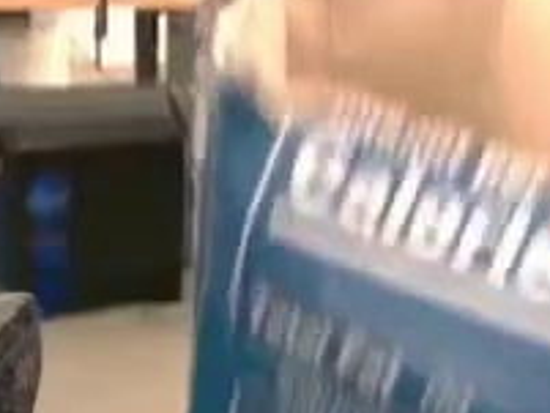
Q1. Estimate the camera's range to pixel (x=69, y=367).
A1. It's roughly 233.8 centimetres from the lens.

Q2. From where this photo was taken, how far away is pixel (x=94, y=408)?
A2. Roughly 218.0 centimetres.

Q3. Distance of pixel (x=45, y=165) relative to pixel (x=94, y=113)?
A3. The distance is about 21.6 centimetres.

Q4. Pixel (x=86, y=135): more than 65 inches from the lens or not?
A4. Yes.

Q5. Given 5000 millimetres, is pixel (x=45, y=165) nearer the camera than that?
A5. Yes.

